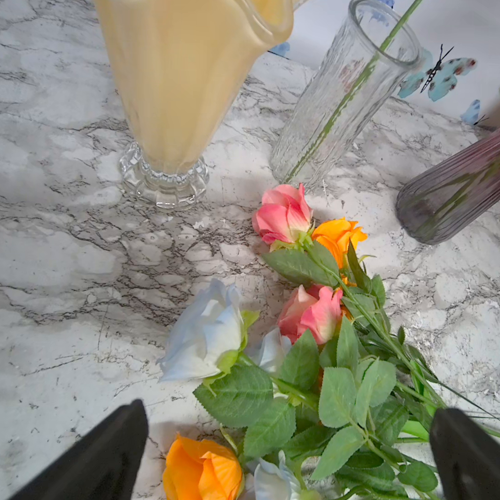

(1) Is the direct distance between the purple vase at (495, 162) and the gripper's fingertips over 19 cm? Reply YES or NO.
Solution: YES
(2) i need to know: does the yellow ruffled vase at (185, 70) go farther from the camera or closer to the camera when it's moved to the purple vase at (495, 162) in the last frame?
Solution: farther
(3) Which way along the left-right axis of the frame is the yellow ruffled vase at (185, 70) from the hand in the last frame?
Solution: left
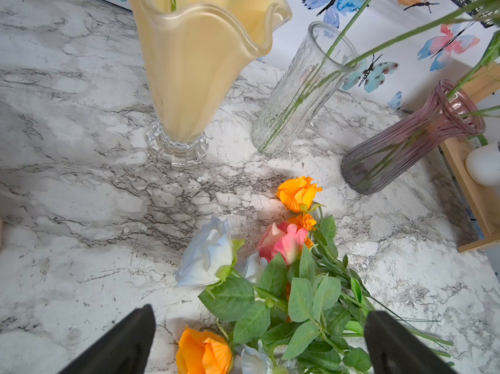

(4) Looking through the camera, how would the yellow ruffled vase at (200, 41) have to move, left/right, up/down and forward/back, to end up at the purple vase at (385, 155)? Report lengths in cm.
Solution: 26.9 right; 4.5 down; 23.6 forward
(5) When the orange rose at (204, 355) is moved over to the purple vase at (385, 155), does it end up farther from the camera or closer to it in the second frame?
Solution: farther
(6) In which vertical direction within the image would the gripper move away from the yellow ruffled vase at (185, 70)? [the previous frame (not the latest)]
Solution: down
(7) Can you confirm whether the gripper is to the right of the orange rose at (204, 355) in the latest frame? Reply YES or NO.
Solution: YES
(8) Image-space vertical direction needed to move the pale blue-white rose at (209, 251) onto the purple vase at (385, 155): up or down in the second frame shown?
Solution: up
